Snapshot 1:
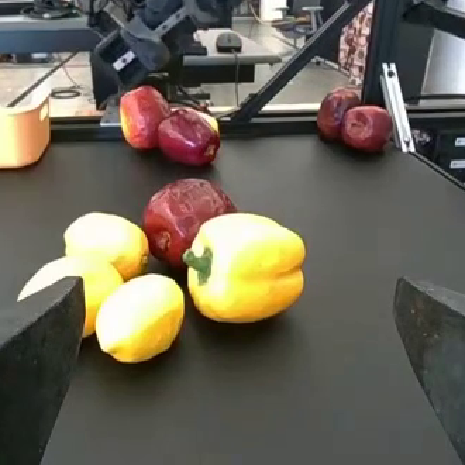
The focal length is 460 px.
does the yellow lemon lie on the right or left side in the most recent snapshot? left
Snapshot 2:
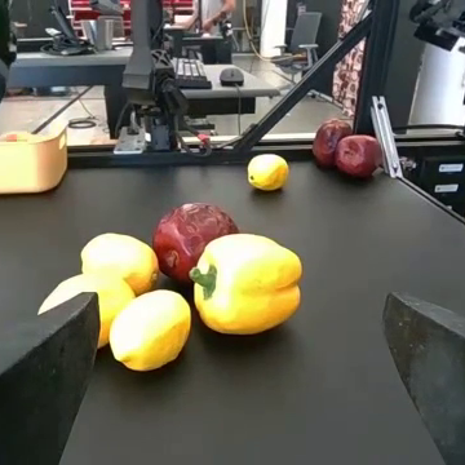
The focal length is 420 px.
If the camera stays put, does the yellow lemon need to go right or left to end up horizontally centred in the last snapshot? right
